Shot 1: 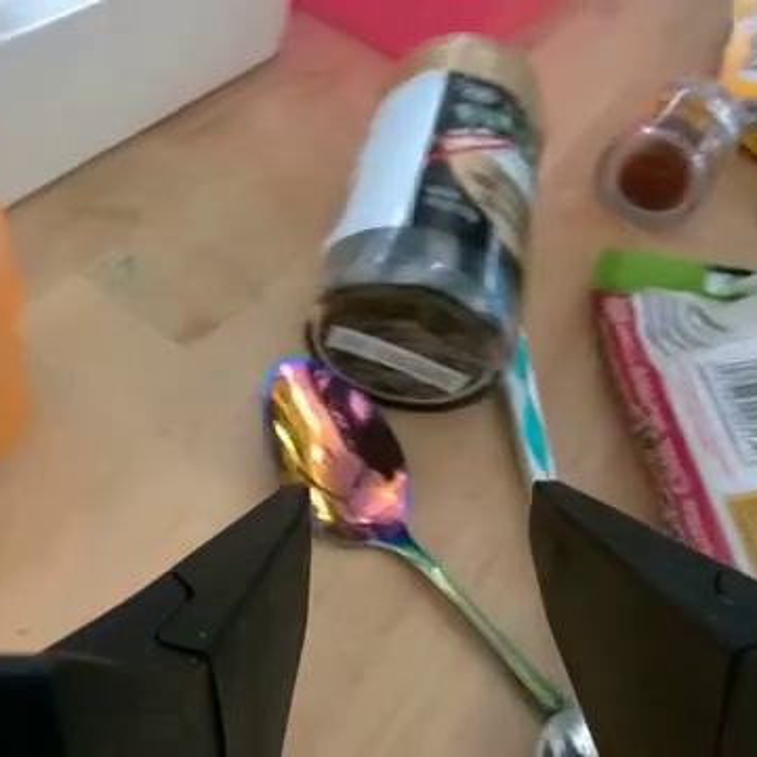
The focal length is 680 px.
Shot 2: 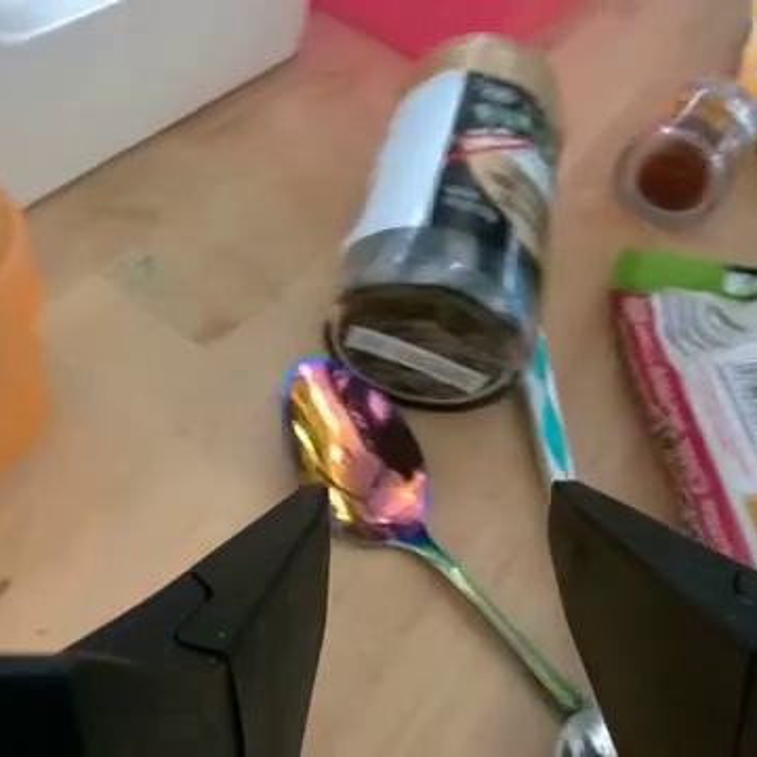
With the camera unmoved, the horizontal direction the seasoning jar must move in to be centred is left.
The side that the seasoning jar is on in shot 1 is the right.
